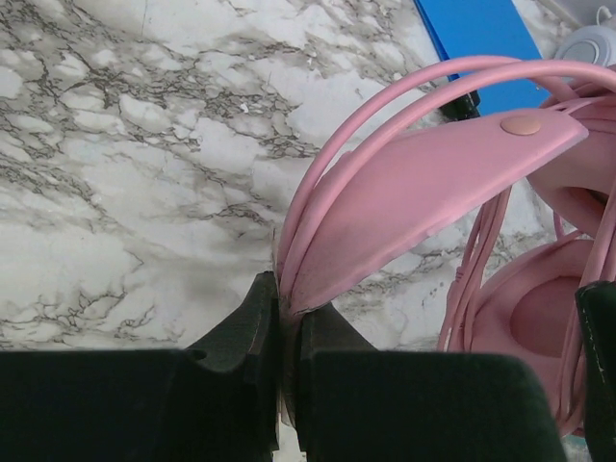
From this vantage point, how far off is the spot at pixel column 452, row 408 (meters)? 0.030 m.
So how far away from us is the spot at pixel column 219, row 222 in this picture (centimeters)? 32.6 cm.
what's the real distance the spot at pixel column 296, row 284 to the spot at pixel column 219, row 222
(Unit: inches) 9.0 in.
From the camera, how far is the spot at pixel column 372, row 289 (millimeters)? 402 mm.
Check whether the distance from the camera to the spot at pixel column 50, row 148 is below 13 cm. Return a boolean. False
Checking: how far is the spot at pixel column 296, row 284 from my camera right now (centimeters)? 11.0 cm.
